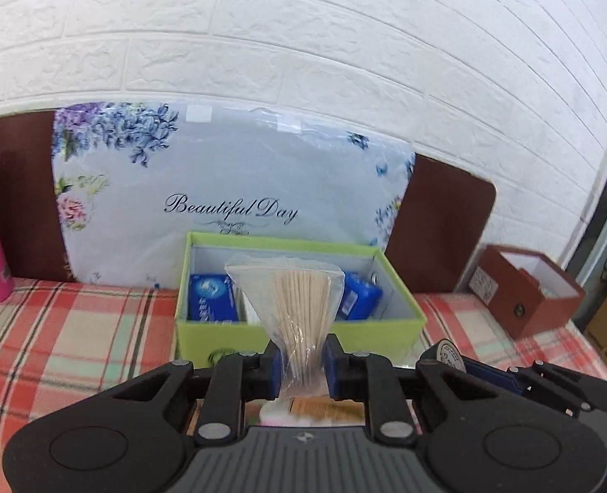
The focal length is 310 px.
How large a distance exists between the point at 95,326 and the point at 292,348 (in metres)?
0.32

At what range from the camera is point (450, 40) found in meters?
0.34

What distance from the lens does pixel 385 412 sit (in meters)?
0.06

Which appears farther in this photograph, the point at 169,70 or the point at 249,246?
the point at 249,246

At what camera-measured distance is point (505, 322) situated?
496 mm

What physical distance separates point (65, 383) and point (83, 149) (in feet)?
0.89

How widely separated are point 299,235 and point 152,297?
226 millimetres

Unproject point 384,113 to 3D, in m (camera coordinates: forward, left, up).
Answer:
(0.389, -0.111, 0.185)

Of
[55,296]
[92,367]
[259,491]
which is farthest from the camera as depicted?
[55,296]

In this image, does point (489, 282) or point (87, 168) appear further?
point (489, 282)

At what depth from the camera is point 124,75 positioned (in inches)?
11.13

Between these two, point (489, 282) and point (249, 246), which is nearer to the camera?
point (249, 246)

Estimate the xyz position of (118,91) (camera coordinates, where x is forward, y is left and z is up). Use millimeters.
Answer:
(290, 223, 191)

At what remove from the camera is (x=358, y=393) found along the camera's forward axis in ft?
0.31

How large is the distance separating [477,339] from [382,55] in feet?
1.55

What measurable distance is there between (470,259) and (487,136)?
0.26m

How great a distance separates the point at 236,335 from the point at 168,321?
139mm

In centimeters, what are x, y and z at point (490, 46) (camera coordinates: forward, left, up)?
(35.3, -29.9, 33.0)

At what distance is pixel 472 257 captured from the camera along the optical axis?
0.58 m

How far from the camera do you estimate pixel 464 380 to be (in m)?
0.08

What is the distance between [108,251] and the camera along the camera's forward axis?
36.8 cm

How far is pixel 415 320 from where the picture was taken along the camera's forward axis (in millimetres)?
334

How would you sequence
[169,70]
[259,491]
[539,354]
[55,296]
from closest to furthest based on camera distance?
[259,491], [169,70], [55,296], [539,354]
